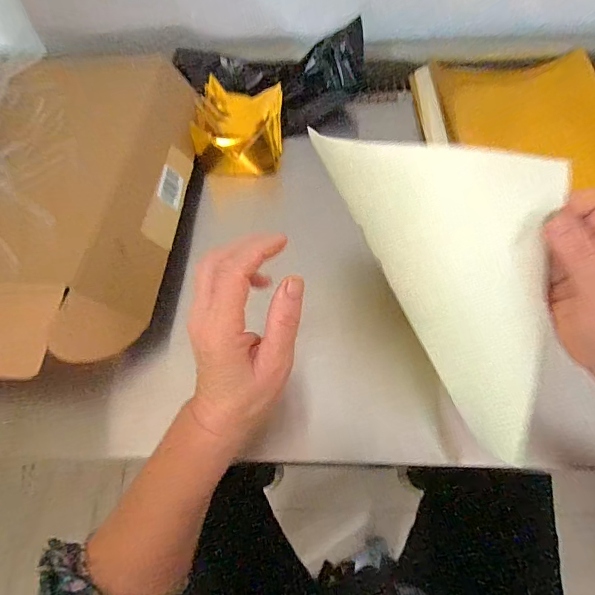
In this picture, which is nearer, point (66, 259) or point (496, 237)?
point (496, 237)

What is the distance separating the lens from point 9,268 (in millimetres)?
357

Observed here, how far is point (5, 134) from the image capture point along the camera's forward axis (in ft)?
1.46

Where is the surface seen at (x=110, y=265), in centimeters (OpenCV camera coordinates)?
(-17.8, -3.0, 38.4)

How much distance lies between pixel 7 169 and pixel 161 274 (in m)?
0.19

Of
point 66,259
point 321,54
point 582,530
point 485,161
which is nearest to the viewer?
point 485,161

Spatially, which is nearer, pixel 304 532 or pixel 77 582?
pixel 77 582

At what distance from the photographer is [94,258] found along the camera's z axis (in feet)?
1.23

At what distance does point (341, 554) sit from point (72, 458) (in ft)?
2.02

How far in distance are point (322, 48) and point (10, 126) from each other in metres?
0.40

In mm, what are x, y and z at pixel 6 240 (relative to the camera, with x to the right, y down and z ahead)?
(-264, -52, 364)

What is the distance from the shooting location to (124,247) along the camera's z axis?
1.304ft

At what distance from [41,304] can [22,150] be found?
0.20m

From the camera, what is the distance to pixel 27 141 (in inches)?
17.60

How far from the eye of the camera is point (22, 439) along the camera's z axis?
0.60m

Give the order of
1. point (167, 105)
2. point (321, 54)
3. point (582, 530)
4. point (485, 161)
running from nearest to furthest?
point (485, 161), point (167, 105), point (321, 54), point (582, 530)

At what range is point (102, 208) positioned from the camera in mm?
404

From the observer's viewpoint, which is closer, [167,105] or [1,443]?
[167,105]

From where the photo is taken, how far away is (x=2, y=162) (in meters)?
0.42

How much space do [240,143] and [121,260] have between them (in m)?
0.22

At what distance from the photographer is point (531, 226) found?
0.853ft

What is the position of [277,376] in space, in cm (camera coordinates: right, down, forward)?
(-1.3, 5.3, 26.7)

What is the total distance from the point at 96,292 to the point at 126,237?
65 mm
